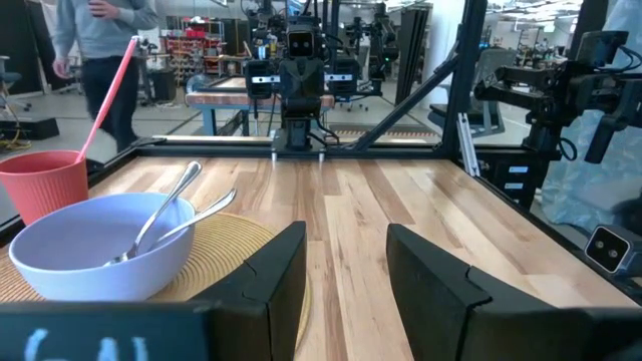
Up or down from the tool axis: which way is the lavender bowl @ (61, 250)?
down
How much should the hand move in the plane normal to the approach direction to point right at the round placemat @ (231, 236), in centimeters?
13.8 cm left / 16.5 cm down
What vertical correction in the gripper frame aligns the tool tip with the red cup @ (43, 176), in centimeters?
5.9 cm down
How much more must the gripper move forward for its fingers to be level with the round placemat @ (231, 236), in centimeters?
approx. 29.9 cm
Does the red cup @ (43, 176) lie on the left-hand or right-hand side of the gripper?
left
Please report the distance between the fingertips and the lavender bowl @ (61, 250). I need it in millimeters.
approx. 353 mm
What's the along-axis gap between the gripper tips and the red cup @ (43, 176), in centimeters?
approx. 23.9 cm
